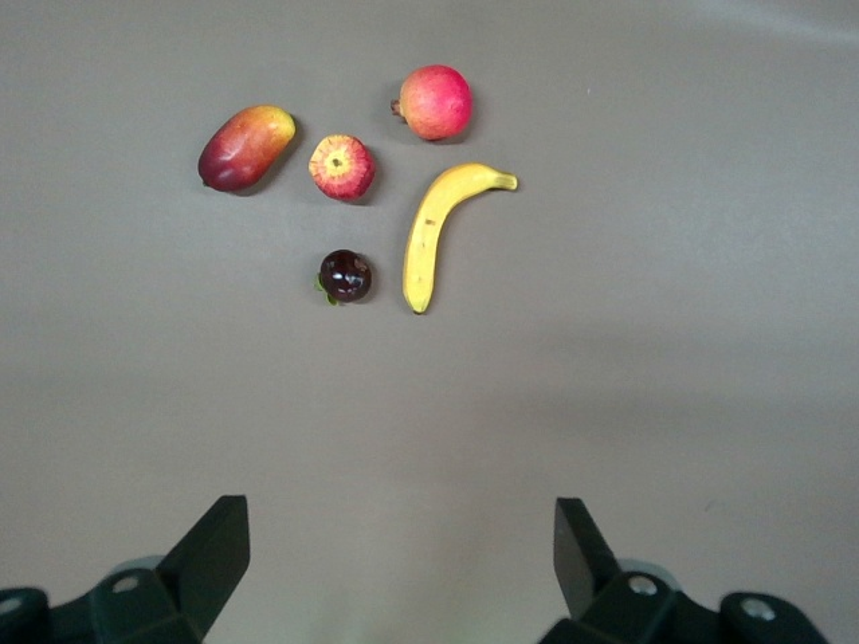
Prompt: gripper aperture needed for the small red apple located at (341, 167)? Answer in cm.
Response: Probably around 6.8 cm.

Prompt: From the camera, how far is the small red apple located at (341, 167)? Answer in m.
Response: Roughly 0.554 m.

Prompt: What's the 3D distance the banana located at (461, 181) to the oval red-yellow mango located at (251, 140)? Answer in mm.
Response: Approximately 233 mm.

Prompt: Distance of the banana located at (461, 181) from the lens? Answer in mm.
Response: Somewhere near 579 mm.

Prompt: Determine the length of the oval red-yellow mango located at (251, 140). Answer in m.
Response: 0.116 m, roughly.

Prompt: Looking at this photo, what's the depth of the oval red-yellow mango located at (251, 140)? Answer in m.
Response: Looks like 0.563 m.

